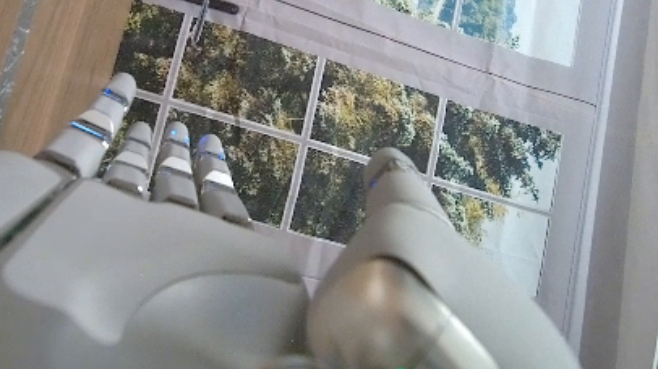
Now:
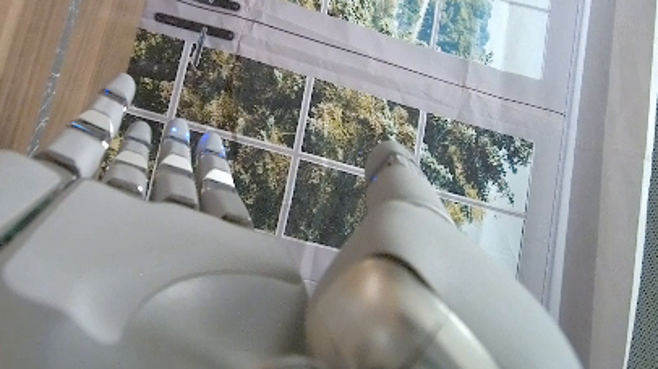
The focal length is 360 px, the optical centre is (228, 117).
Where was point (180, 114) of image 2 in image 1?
[178, 95]
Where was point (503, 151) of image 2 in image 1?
[528, 143]
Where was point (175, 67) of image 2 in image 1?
[173, 42]
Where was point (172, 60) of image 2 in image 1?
[170, 35]
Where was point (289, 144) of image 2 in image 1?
[297, 131]
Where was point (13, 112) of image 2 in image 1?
out of view
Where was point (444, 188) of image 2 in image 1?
[464, 182]
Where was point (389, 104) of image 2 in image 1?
[407, 89]
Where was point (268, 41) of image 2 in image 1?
[276, 16]
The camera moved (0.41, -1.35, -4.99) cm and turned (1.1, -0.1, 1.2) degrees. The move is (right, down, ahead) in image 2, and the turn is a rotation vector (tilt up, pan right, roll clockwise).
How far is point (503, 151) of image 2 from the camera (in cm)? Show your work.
Match in image 1: (528, 143)
Lens distortion: small
With the camera's turn undone = (528, 143) rotated by (-1.1, 0.1, -1.2) degrees = (530, 144)
Shift in x = 530 - 503 = 27 px
Pixels from centre = 530 - 228 = 302 px
Depth = (focal length · move right - pixels from centre · move ahead) / shift = (360 · 0.41 - 302 · (-4.99)) / 27 = (147.6 - (-1506.98)) / 27 = 1654.58 / 27 = 61.3 cm
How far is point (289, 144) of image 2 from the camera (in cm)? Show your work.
Match in image 1: (297, 131)
Lens distortion: small
With the camera's turn undone = (297, 131) rotated by (-1.1, 0.1, -1.2) degrees = (298, 136)
Shift in x = 298 - 289 = 9 px, too small to triangulate
Depth ≈ 55.8 cm
